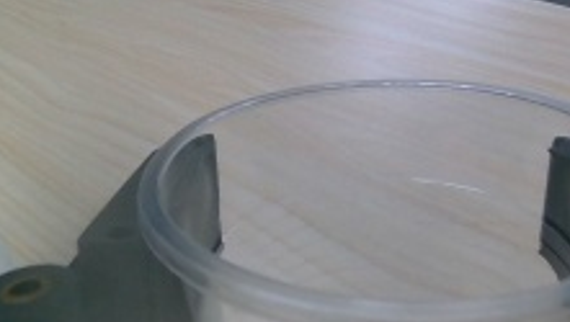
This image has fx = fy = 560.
Q1. Does the spot at x=439, y=122 appear closer to the camera than the spot at x=109, y=124 in this picture?
A1. yes

Q2. Tell me which of the spot at x=39, y=220 and the spot at x=45, y=39 is more distant from the lens.
A2. spot at x=45, y=39

Q3. Does the spot at x=228, y=86 appear deeper in the image than the spot at x=21, y=253?
A3. yes

